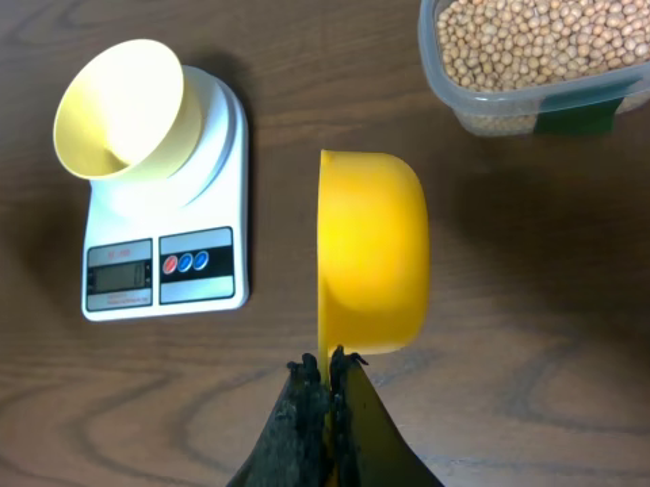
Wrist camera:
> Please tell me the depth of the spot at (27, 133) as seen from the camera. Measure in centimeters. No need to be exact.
approx. 48 centimeters
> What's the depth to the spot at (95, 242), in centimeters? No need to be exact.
approx. 37 centimeters
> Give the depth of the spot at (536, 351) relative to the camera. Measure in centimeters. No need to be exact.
approx. 27 centimeters
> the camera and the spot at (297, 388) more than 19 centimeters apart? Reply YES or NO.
NO
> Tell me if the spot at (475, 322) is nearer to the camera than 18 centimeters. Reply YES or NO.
NO
